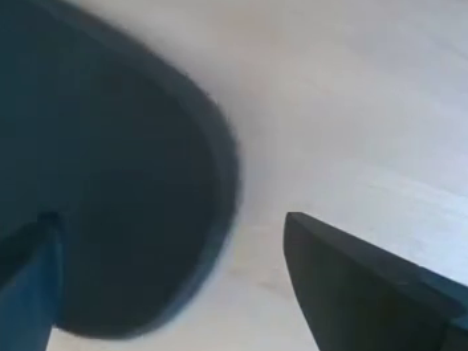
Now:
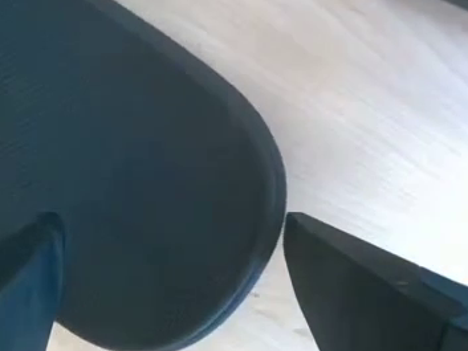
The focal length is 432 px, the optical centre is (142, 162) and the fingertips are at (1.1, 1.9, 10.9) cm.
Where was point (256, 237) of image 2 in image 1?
[214, 213]
